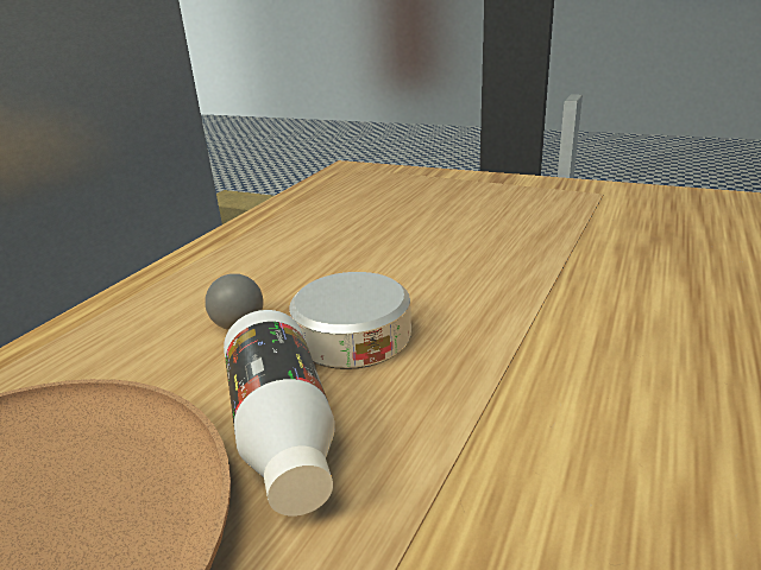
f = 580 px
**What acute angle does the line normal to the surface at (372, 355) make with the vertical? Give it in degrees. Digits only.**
89

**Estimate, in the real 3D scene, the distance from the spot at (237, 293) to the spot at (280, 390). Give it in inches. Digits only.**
6

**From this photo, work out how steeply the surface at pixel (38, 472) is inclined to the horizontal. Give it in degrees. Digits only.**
0

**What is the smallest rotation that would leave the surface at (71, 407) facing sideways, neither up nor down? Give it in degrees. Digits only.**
60

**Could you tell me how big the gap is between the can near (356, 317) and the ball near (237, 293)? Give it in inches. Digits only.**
1

